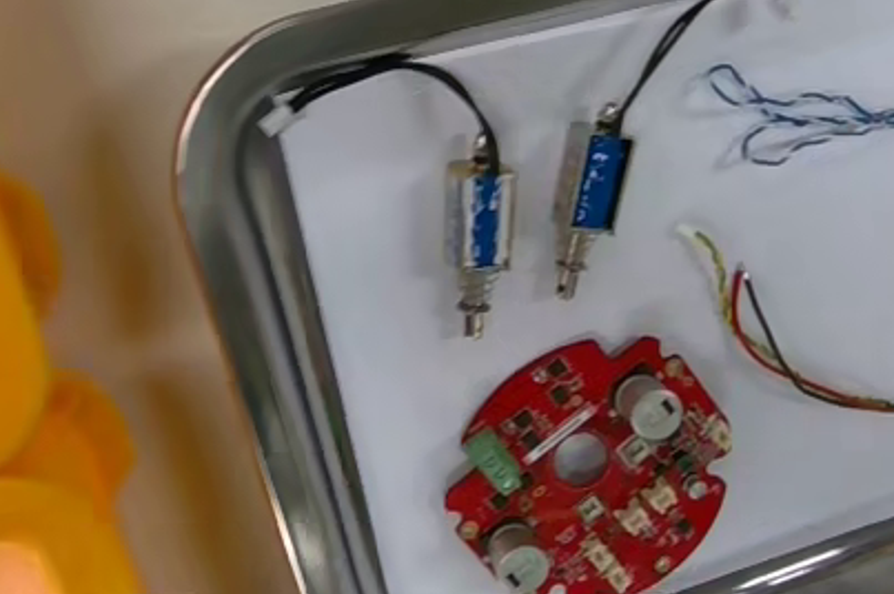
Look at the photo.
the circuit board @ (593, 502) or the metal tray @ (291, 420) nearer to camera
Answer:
the metal tray
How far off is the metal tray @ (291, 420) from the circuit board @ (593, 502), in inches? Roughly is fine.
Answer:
4in
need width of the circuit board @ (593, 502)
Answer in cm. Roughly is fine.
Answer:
9cm
